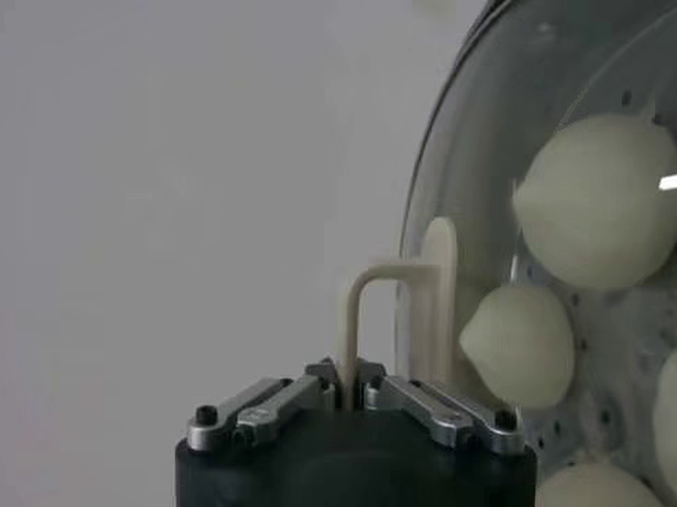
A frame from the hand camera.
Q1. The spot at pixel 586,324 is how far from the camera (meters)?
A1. 0.242

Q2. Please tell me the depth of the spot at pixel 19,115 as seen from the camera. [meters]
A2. 0.476

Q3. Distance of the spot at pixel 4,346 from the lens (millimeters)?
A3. 472

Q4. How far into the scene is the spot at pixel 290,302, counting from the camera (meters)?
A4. 0.495

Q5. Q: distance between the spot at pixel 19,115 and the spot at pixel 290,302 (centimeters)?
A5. 35.5

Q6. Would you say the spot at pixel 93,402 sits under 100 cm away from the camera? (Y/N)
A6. Y.

